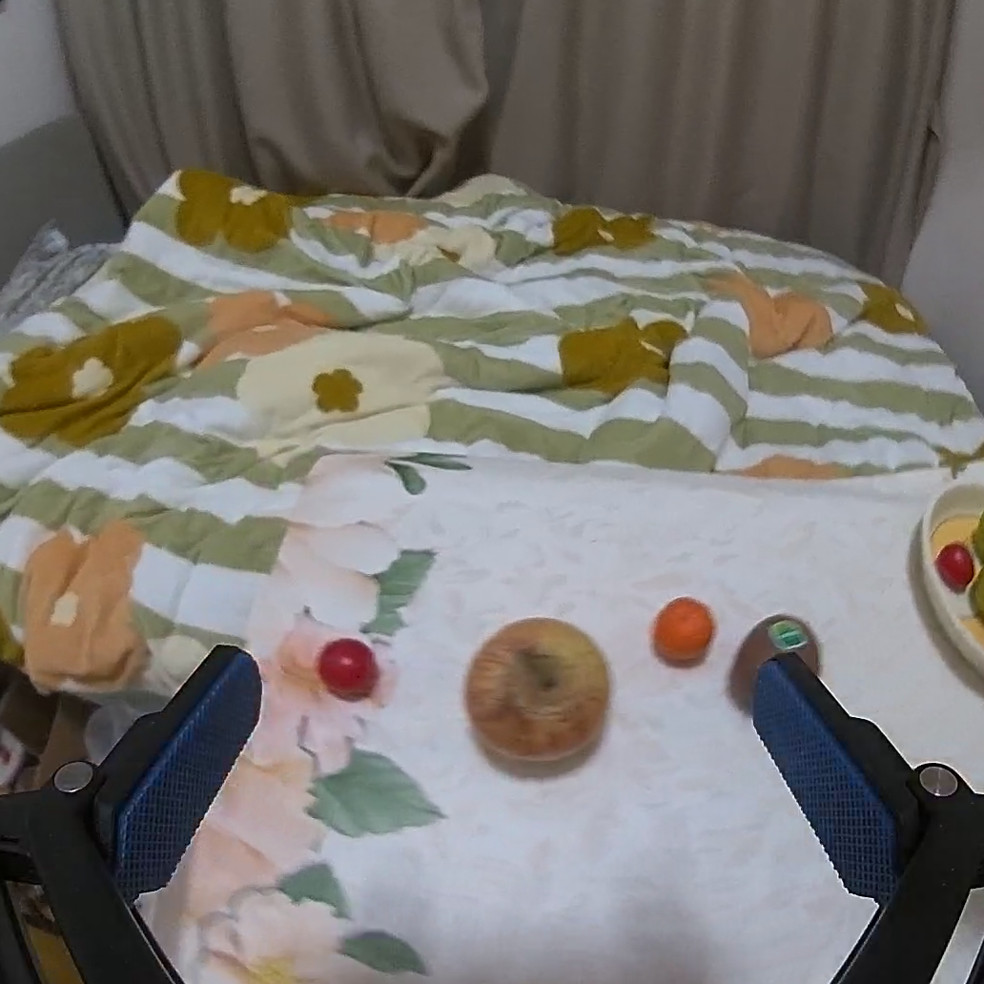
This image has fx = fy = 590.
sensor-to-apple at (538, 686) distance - 10 inches
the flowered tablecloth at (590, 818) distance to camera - 10 inches
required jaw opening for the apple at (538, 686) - 3 inches
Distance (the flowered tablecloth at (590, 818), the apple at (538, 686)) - 3 inches
